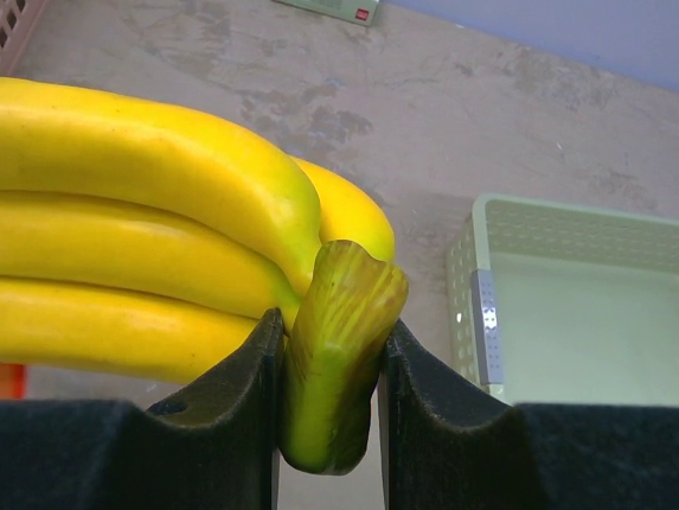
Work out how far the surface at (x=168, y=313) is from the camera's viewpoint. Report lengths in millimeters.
162 mm.

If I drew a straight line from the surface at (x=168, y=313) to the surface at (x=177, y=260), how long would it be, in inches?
0.8 in.

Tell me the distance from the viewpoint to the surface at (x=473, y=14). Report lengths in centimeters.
54.9 cm.

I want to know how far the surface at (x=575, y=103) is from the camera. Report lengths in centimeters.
55.2 cm.

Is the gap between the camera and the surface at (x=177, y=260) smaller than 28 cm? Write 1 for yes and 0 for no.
1

